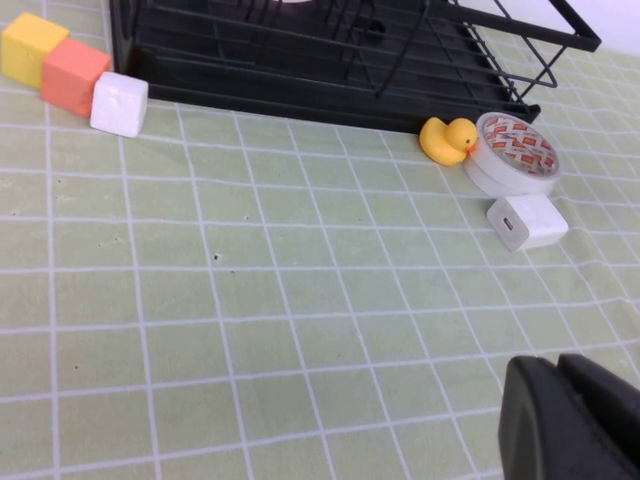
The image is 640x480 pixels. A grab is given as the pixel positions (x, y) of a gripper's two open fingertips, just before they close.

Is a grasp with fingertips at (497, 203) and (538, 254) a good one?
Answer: Yes

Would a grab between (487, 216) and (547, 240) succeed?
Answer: No

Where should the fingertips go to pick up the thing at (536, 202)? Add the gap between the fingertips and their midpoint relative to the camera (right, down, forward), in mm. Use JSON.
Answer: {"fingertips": [[489, 200], [538, 257]], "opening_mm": 69, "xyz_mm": [177, -19, 548]}

